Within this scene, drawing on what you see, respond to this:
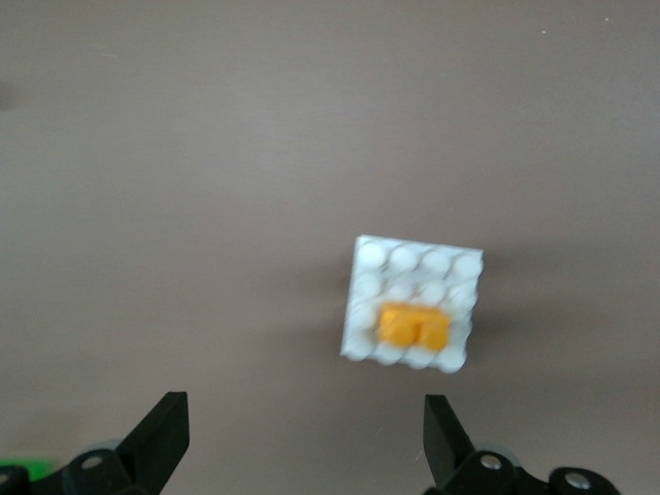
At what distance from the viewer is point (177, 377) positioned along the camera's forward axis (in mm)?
443

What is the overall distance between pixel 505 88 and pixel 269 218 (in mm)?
265

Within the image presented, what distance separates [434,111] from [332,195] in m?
0.129

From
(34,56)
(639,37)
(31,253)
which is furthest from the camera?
(31,253)

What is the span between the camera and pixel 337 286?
0.421 metres

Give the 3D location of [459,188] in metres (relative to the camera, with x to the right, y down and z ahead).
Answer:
(0.127, -0.064, 0.400)

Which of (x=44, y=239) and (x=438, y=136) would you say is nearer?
(x=438, y=136)

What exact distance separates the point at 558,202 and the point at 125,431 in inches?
21.03

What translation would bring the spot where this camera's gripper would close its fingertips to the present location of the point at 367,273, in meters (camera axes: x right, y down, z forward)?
(0.045, -0.040, 0.238)

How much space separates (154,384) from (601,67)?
564 mm

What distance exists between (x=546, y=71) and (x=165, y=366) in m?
0.496

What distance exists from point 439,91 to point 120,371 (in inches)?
17.82

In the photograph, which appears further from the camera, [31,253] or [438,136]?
[31,253]

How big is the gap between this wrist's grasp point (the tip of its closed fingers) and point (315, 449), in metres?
0.327

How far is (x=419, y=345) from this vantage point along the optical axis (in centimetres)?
37.2

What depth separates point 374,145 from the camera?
1.303 feet

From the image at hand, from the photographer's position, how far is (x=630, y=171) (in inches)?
15.37

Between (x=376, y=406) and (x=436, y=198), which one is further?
(x=376, y=406)

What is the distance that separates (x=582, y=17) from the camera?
1.218 feet

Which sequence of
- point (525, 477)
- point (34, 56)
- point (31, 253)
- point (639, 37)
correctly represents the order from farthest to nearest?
point (31, 253)
point (34, 56)
point (639, 37)
point (525, 477)

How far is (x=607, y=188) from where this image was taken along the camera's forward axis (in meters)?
0.394

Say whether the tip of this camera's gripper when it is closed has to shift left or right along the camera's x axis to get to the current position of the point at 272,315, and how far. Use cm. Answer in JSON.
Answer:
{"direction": "left", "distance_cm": 5.4}

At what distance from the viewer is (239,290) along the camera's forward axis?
425mm

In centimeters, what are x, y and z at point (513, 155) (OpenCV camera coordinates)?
(17.8, -9.6, 39.3)

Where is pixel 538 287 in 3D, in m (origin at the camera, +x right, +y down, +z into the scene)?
(0.213, 0.036, 0.412)

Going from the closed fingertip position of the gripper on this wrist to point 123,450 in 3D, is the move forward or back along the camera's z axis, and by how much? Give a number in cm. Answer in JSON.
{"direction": "back", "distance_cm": 4.9}

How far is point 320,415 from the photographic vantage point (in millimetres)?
443
